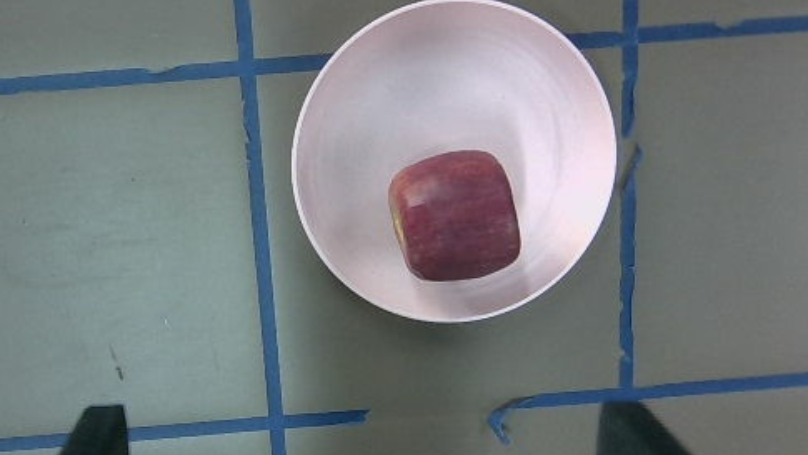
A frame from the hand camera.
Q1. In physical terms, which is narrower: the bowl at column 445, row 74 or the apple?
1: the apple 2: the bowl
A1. 1

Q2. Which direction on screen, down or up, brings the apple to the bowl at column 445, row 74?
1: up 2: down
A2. 1

